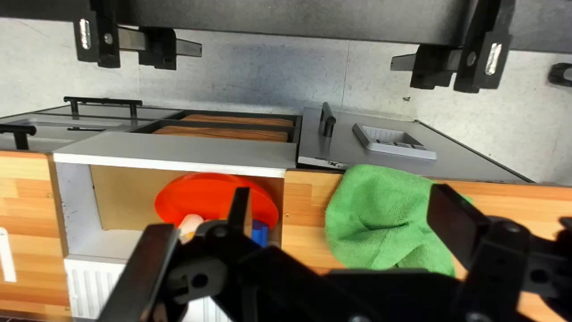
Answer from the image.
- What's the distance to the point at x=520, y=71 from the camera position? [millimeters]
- 905 mm
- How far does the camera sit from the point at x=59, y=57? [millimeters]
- 1049 mm
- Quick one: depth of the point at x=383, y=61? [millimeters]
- 950 mm
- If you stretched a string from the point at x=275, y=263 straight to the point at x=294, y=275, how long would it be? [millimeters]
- 7 mm
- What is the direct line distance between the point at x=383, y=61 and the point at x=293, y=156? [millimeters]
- 578 mm
